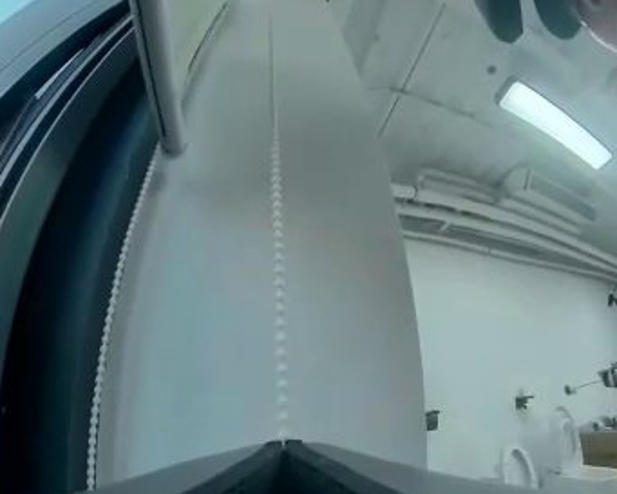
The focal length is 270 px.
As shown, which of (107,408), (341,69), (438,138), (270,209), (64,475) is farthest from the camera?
(438,138)

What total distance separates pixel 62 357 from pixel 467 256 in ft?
9.23

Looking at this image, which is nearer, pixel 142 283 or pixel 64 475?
pixel 64 475

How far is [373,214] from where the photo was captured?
0.24m

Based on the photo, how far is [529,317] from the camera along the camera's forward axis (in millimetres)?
2279

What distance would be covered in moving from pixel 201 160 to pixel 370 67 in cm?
159.7

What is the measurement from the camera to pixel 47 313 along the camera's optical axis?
0.376 ft

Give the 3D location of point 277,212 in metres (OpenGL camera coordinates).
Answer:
(-0.025, 0.028, -0.224)

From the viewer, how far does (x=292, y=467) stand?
0.08m

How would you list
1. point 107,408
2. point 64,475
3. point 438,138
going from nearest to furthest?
point 64,475 → point 107,408 → point 438,138

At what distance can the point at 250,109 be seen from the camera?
0.950 ft

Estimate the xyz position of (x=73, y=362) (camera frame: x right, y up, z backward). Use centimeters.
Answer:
(-13.1, -5.8, -11.0)

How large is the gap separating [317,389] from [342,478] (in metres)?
0.10

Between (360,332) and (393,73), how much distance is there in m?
1.74

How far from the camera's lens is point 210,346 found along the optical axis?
0.16m

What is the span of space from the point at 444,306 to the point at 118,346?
2287 mm

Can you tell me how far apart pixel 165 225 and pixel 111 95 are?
0.429ft

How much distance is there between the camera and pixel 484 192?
2148 millimetres

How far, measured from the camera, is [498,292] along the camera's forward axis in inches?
90.87

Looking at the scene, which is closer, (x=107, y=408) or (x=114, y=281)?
(x=107, y=408)

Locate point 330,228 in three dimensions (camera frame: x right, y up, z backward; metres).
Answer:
(0.018, 0.015, -0.227)

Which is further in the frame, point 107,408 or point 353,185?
point 353,185

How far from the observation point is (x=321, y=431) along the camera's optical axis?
0.15 meters
